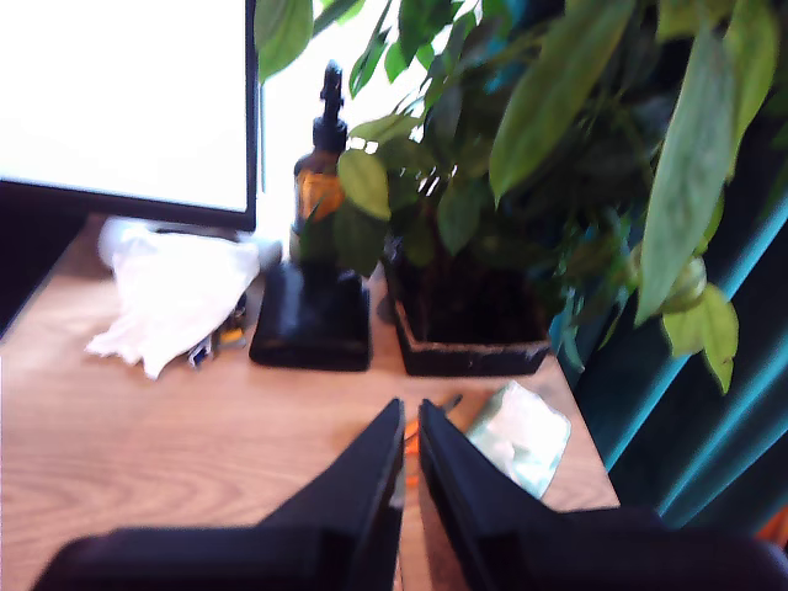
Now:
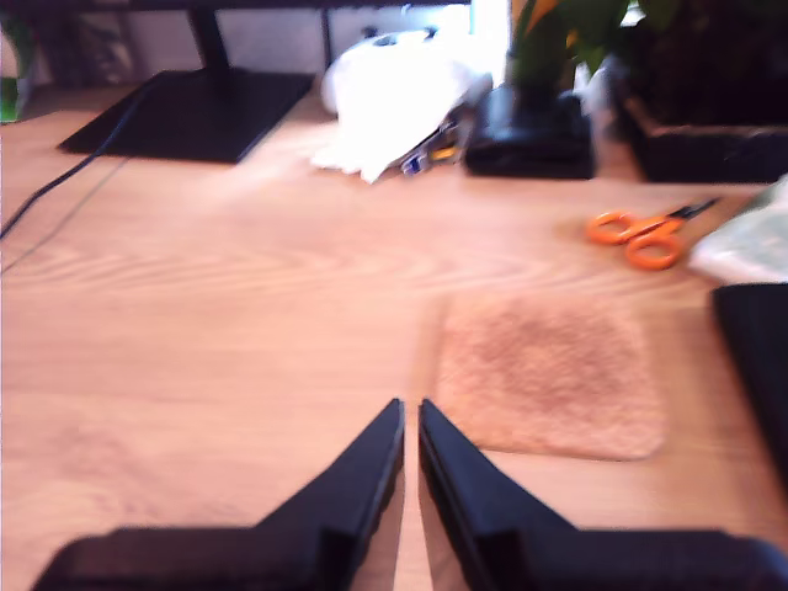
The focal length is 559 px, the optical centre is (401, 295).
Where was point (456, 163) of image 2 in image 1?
[244, 347]
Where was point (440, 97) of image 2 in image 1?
[228, 288]
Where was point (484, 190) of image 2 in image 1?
[270, 385]
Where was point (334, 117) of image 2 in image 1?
[109, 274]
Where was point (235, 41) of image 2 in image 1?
out of view
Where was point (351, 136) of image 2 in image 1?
[137, 321]
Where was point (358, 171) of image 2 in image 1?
[140, 360]
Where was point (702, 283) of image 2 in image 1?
hidden
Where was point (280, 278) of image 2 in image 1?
[50, 523]
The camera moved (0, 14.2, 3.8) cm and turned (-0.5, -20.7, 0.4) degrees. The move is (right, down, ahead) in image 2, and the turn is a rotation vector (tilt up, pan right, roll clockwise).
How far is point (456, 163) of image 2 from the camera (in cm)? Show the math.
In image 1: (244, 347)
Lens distortion: small
Without the rotation = (244, 347) rotated by (0.5, 20.7, -0.4) degrees = (450, 341)
Shift in y = 341 - 163 = 178 px
Pixels from centre = 341 - 295 = 46 px
Depth = (focal length * move down - pixels from centre * move ahead) / shift = (559 * 14.2 - 46 * 3.8) / 178 = (7937.8 - 174.8) / 178 = 7763 / 178 = 43.6 cm
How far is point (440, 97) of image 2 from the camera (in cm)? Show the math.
In image 1: (228, 288)
Lens distortion: small
Without the rotation = (228, 288) rotated by (0.5, 20.7, -0.4) degrees = (435, 284)
Shift in y = 284 - 97 = 187 px
Pixels from centre = 284 - 295 = -11 px
Depth = (focal length * move down - pixels from centre * move ahead) / shift = (559 * 14.2 - (-11) * 3.8) / 187 = (7937.8 - (-41.8)) / 187 = 7979.6 / 187 = 42.7 cm
